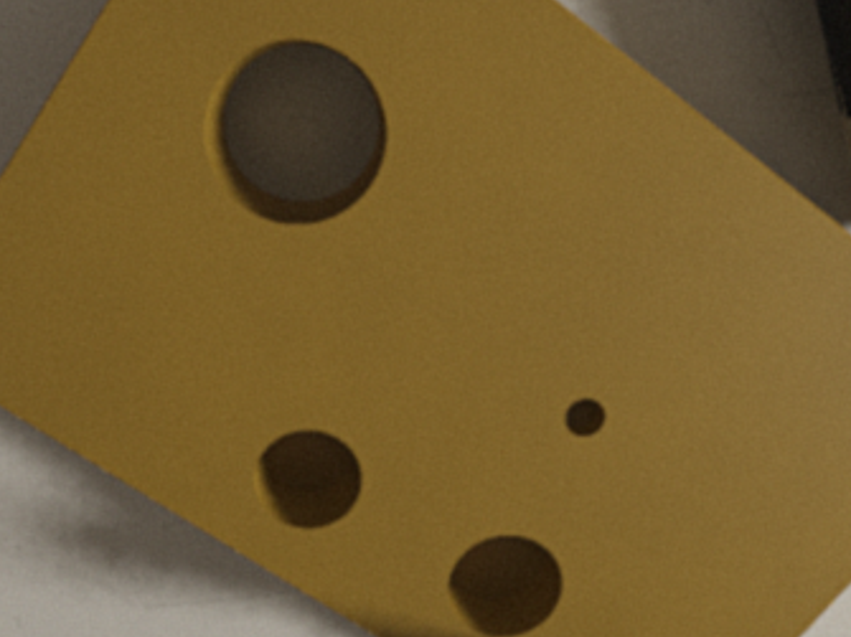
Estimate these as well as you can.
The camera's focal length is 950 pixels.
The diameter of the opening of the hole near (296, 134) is 36 mm.
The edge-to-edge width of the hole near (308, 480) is 24 mm.
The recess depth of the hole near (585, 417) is 6 mm.
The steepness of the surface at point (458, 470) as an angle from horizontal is 0°.
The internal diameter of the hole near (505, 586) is 26 mm.
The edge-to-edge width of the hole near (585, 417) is 9 mm.
